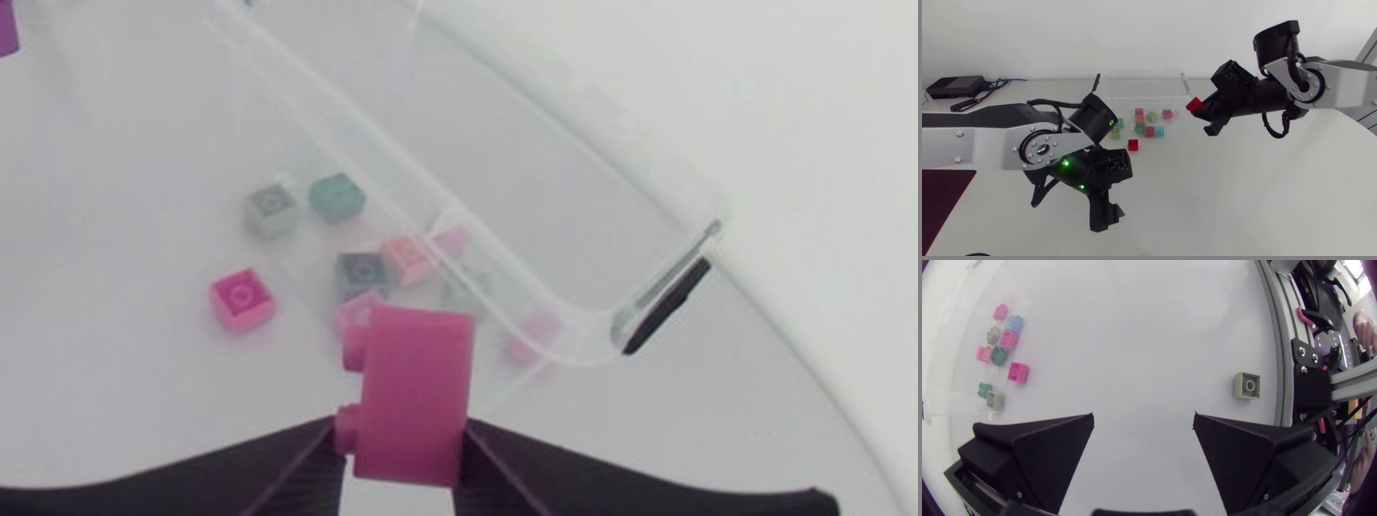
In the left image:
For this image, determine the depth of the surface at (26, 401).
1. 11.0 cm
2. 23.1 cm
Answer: 2
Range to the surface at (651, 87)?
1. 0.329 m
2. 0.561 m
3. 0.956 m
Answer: 2
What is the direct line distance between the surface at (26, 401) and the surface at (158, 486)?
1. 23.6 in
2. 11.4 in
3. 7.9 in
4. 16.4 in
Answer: 2
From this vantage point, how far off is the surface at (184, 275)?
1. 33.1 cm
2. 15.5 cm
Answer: 1
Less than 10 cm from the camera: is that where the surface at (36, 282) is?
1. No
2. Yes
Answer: 1
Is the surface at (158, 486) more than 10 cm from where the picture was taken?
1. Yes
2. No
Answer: 2
